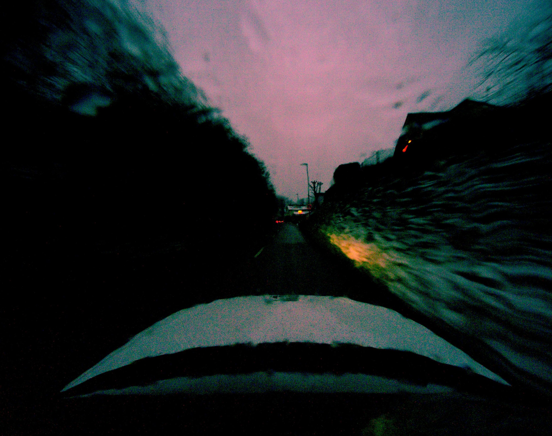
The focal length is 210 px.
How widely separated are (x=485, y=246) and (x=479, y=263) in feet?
1.13

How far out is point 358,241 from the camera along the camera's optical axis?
6311 millimetres

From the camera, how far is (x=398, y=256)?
14.3ft

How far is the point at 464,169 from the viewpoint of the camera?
468 centimetres

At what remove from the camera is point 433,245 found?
12.6ft

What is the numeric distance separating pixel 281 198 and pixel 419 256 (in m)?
36.3

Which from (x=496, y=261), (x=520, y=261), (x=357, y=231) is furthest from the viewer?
(x=357, y=231)

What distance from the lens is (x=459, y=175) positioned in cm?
470

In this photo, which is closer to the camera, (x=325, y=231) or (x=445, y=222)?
(x=445, y=222)

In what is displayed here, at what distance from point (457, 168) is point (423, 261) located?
9.33ft

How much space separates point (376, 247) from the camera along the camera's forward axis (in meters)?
5.27

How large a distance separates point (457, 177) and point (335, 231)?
465cm

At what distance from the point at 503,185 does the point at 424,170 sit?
2.70 metres

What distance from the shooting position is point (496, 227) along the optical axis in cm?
316

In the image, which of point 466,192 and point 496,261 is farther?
point 466,192

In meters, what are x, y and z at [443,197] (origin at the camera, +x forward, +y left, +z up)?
(4.67, -3.70, 0.43)

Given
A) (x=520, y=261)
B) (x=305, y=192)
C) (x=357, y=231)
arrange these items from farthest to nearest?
(x=305, y=192) → (x=357, y=231) → (x=520, y=261)

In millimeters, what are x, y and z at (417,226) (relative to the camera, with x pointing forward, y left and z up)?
(4707, -3131, -215)

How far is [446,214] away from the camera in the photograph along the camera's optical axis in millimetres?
4287

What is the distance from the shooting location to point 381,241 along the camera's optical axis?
17.6 ft

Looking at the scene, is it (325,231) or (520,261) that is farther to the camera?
(325,231)

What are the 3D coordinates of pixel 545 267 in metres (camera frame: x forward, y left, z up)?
(2.31, -2.97, -0.56)

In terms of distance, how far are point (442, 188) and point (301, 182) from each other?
62.0 ft
